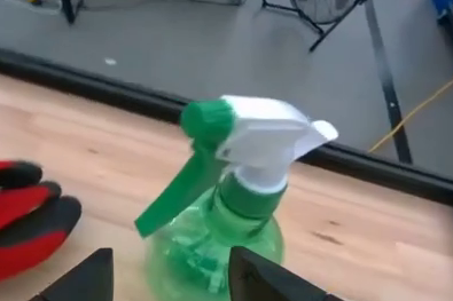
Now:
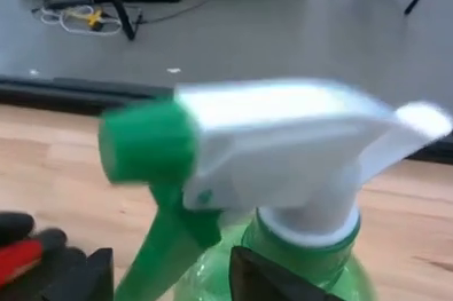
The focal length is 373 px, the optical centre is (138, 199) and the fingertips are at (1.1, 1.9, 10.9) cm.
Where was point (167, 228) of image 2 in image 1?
[196, 169]
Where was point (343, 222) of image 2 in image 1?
[279, 182]
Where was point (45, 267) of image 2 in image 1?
[49, 208]
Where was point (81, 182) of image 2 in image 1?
[61, 148]
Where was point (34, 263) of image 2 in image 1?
[42, 204]
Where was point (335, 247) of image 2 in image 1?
[272, 196]
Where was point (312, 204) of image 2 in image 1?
[268, 167]
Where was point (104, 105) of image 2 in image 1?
[83, 87]
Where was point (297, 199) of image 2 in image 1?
[263, 163]
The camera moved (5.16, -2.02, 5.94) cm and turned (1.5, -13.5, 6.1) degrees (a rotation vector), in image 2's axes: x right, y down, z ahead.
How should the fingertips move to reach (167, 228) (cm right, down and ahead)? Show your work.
Same point in image 1: (196, 169)
Lens distortion: small
Without the rotation = (196, 169) rotated by (-1.5, 13.5, -6.1) degrees = (288, 166)
Disparity in x = 288 - 167 = 121 px
Pixels from centre = 288 - 138 = 150 px
Depth = (focal length * move right - pixels from centre * move ahead) / disparity = (373 * 5.16 - 150 * 5.94) / 121 = (1924.68 - 891) / 121 = 1033.68 / 121 = 8.5 cm
Right of the camera = (x - centre x) * depth / focal length = (167 - 138) * 8.5 / 373 = 0.7 cm
Down from the camera = (y - centre y) * depth / focal length = (228 - 199) * 8.5 / 373 = 0.7 cm
From the fingertips = (right, down, depth) - fingertips = (0.7, 0.7, 8.5) - (1.1, 1.9, 10.9) = (-0.4, -1.2, -2.4) cm
Between the fingers? no
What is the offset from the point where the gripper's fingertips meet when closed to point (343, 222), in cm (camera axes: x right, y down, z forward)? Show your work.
Same point in image 1: (279, 182)
Lens distortion: small
Without the rotation = (279, 182) rotated by (-1.5, 13.5, -6.1) degrees = (388, 168)
Disparity in y = 168 - 222 = -54 px
Pixels from centre = 168 - 199 = -31 px
Depth = (focal length * move down - pixels from centre * move ahead) / disparity = (373 * (-2.02) - (-31) * 5.94) / (-54) = (-753.46 - (-184.14)) / (-54) = -569.32 / (-54) = 10.5 cm
Right of the camera = (x - centre x) * depth / focal length = (343 - 138) * 10.5 / 373 = 5.8 cm
Down from the camera = (y - centre y) * depth / focal length = (222 - 199) * 10.5 / 373 = 0.6 cm
From the fingertips = (right, down, depth) - fingertips = (5.8, 0.6, 10.5) - (1.1, 1.9, 10.9) = (4.7, -1.3, -0.4) cm
Between the fingers? maybe
